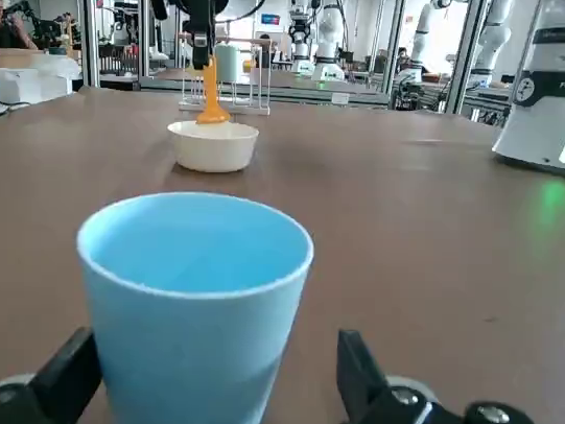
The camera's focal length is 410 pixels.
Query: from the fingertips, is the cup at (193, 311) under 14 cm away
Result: yes
